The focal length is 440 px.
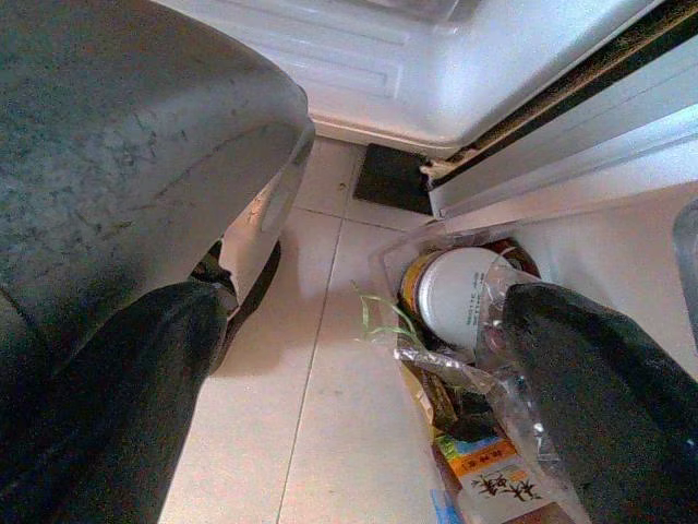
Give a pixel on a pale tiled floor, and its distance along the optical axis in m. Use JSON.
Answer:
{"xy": [326, 415], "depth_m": 0.570}

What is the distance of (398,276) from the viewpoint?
1.360 feet

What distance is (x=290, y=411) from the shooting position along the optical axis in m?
0.568

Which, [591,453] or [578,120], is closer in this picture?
[591,453]

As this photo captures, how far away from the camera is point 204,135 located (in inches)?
3.83

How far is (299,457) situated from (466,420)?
1.017 feet

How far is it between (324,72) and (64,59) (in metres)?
0.416

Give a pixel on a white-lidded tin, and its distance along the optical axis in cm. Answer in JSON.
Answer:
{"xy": [464, 294], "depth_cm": 34.8}

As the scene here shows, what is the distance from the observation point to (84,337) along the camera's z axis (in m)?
0.075

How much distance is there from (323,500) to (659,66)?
0.568 m

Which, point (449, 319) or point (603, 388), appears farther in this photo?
point (449, 319)

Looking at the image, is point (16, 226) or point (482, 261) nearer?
point (16, 226)

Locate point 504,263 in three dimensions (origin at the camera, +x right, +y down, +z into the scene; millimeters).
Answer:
(120, 5, 343)

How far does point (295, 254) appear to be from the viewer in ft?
1.919

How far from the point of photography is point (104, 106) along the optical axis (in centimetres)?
7.3

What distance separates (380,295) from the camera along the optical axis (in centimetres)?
40.4

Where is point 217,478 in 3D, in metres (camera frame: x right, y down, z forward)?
(-0.167, 0.281, 0.558)

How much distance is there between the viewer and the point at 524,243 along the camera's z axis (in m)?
0.351

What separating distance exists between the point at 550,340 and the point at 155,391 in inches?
2.71
